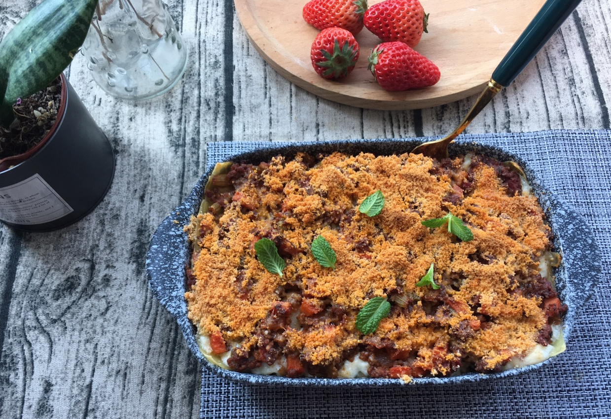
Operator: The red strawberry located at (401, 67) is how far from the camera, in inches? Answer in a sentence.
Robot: The red strawberry located at (401, 67) has a depth from the camera of 18.3 inches.
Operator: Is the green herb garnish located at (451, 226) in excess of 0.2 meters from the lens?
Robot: Yes
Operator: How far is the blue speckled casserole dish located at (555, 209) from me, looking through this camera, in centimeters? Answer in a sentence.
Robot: The blue speckled casserole dish located at (555, 209) is at a depth of 38.7 centimeters.
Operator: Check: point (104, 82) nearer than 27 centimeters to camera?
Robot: No
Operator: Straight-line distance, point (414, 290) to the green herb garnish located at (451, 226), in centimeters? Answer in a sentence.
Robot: Measured point to point, point (414, 290) and the green herb garnish located at (451, 226) are 4.1 centimeters apart.
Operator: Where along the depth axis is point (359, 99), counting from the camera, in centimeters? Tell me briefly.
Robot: In camera coordinates, point (359, 99) has a depth of 48.9 centimeters.
